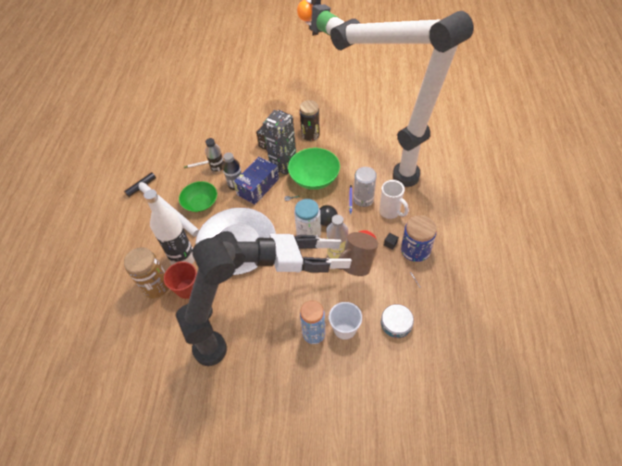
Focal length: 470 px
Not the pixel distance, the real one: how far is point x=330, y=318 from the box at pixel x=279, y=140 (feet)? Return JSON.
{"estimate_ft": 1.9}
What's the depth to the can at pixel x=365, y=186 (feet)? Return JSON.
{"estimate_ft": 4.6}
How far does the jar at pixel x=307, y=217 lie from the point of view of this shot (feet)? Return JSON.
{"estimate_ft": 4.3}
What's the range from the camera to the bowl at pixel x=314, y=168 (feet)? Return JSON.
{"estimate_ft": 5.2}
Between point x=279, y=153 and point x=345, y=268, what's closest to the camera? Return JSON.
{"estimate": "point x=345, y=268"}
Camera-to-box at pixel x=279, y=140 range (feet)? Return JSON.
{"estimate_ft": 4.7}
